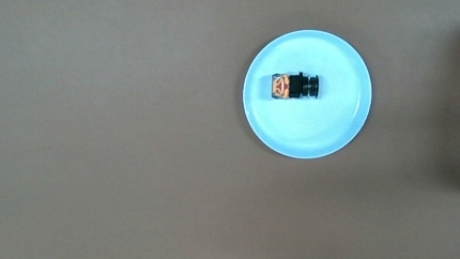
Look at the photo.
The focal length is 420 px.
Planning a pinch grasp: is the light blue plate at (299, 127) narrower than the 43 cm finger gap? Yes.
